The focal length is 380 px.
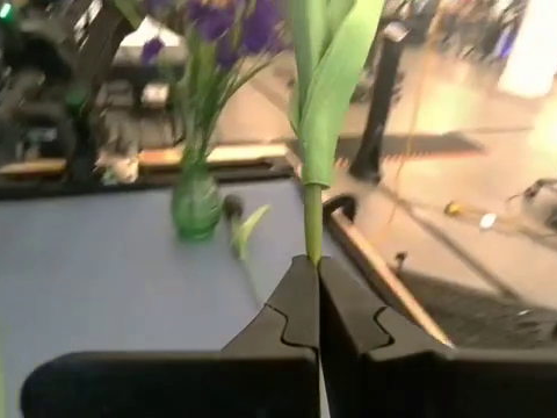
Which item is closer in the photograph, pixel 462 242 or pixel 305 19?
pixel 305 19

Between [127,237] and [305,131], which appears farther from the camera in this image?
[127,237]

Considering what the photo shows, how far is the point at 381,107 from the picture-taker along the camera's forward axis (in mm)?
2382

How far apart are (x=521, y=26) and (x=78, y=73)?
193.96 inches

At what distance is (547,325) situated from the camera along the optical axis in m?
0.799

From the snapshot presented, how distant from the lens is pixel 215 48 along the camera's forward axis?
0.388 m

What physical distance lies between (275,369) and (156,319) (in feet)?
1.395

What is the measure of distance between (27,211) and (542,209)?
2778 mm

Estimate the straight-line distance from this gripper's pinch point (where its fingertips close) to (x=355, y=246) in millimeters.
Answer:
434

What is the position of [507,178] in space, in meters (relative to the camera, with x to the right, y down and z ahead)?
(1.722, -0.231, 2.762)

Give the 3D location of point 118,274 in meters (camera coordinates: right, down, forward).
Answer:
(-0.203, 0.084, 0.476)

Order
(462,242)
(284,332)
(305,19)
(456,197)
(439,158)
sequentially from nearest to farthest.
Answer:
(284,332)
(305,19)
(462,242)
(456,197)
(439,158)

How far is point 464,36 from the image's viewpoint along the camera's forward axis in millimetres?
4357

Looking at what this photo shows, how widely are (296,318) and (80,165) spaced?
63.3 centimetres

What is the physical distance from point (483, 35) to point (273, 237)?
16.022ft

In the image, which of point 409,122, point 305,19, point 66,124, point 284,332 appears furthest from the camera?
point 409,122

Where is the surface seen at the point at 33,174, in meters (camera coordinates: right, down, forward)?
(-0.414, -0.058, 0.630)

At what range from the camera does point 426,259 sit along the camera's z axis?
1.906m

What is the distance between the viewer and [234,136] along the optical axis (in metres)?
2.979

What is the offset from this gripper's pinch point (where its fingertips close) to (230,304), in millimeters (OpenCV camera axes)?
(-70, 97, 342)

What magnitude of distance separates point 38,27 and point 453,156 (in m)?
3.159

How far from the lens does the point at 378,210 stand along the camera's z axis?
2282mm

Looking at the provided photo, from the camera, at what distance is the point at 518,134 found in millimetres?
3622

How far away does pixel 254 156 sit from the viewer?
2.523 ft

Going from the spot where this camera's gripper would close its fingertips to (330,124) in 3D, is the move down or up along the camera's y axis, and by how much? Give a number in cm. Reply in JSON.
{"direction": "up", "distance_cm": 4.3}

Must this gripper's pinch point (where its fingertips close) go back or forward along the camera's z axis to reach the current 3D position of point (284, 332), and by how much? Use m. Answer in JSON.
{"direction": "back", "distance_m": 0.046}
